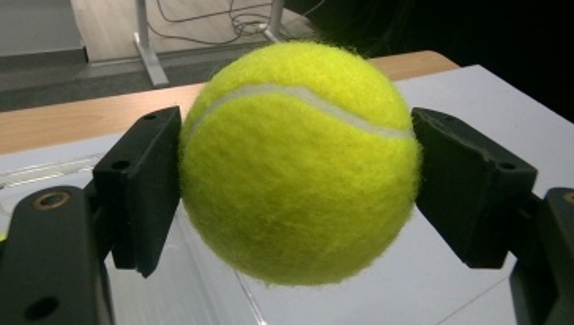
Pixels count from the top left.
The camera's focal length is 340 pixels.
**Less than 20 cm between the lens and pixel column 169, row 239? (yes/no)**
no

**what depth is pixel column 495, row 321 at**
Estimated at 28.7 cm.

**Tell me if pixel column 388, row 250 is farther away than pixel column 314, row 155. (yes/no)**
yes

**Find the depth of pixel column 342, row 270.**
Depth: 9.4 cm.

